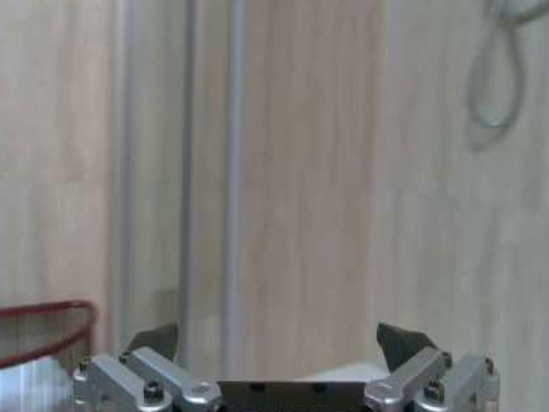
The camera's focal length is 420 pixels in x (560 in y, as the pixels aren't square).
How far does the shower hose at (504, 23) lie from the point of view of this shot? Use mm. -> 1099 millimetres
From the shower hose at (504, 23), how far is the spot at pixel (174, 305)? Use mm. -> 1017 millimetres
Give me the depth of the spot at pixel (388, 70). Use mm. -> 1387 millimetres
